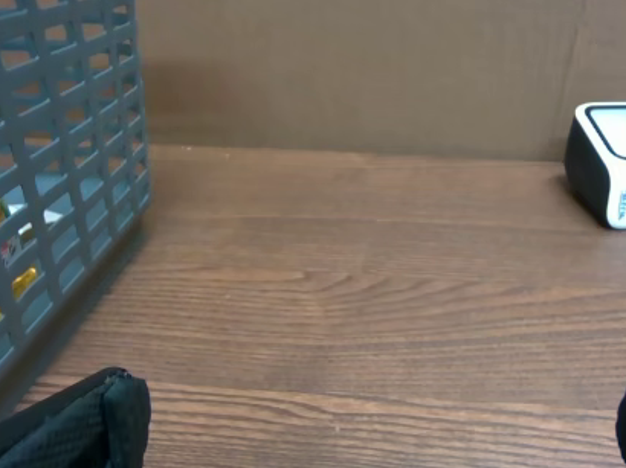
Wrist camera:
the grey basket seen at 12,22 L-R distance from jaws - 6.9 inches to the left
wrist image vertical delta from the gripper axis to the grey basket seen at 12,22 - 2.2 inches up
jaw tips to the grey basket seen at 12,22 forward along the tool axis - 7.2 inches
